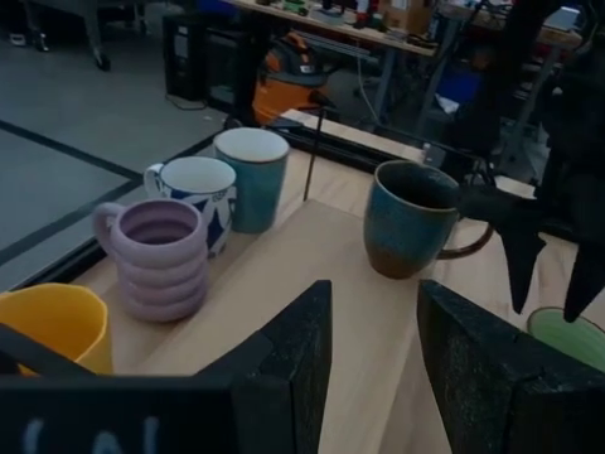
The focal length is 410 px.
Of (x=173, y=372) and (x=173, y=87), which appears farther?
(x=173, y=87)

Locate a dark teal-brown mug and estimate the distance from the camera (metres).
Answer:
(407, 217), 0.404 metres

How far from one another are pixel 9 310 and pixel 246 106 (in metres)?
2.718

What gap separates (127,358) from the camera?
15.38 inches

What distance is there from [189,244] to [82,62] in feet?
11.416

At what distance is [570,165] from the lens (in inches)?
11.07

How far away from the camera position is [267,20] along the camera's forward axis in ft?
8.958

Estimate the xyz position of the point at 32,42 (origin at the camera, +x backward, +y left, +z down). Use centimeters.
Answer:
(-332.9, 205.8, -141.4)

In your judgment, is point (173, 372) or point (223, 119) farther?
point (223, 119)

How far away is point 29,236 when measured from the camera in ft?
5.594

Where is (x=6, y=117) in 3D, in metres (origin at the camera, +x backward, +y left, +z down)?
(-2.413, 1.625, -0.602)

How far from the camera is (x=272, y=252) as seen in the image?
1.580ft

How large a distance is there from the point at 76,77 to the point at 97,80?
138 mm

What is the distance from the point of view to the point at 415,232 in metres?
0.413

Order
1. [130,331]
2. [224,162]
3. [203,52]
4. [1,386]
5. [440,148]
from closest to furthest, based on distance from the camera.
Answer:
[1,386], [130,331], [224,162], [440,148], [203,52]

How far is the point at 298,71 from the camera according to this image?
2438 mm

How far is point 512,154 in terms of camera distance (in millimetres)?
2599
